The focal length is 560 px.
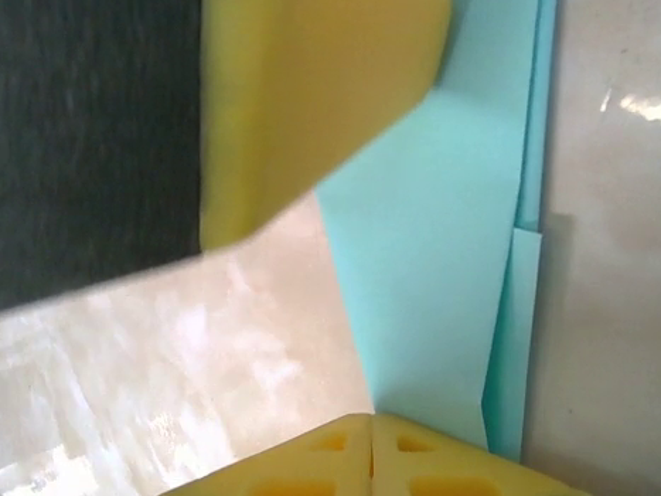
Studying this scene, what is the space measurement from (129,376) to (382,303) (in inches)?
3.75

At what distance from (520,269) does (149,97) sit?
5.0 cm

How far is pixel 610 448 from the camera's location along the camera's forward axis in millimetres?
66

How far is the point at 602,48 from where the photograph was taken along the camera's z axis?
6.1 cm

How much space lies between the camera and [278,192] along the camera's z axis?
5.2cm

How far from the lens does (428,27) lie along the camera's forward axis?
63mm

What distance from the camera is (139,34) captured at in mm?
35

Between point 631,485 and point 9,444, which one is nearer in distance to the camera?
point 631,485

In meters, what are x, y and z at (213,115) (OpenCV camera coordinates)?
(-0.009, -0.010, 0.042)

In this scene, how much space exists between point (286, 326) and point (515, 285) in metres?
0.049

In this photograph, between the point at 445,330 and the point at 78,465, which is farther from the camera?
the point at 78,465

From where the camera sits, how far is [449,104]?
0.074m

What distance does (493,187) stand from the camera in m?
0.071

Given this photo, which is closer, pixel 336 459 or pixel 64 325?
pixel 336 459

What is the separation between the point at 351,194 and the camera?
0.088 meters

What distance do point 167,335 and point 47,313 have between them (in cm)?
7.6

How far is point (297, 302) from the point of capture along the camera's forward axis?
103 millimetres

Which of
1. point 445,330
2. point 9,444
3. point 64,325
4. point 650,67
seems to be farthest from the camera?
point 9,444

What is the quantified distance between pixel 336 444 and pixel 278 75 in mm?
57

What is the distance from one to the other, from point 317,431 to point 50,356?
0.469ft

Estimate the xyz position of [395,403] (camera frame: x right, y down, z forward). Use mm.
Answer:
(10, 24, 88)

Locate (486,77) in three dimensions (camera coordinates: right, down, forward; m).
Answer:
(0.020, -0.022, 0.069)

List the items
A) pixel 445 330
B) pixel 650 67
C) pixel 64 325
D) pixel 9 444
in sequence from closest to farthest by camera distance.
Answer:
pixel 650 67 < pixel 445 330 < pixel 64 325 < pixel 9 444
